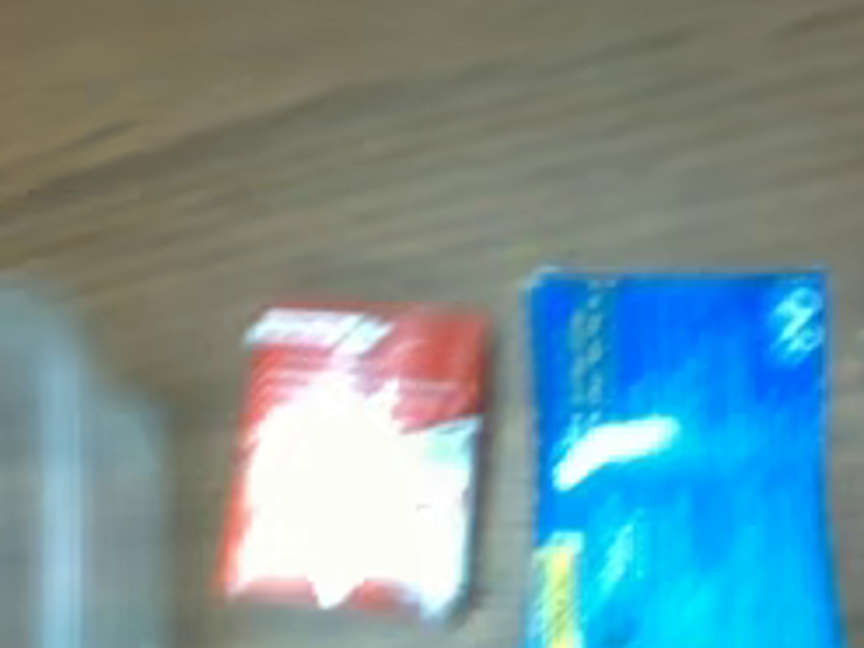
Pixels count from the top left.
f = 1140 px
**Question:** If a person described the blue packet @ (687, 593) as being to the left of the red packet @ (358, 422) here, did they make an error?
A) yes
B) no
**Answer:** A) yes

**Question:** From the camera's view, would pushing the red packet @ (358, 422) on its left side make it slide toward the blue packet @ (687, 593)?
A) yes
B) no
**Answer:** A) yes

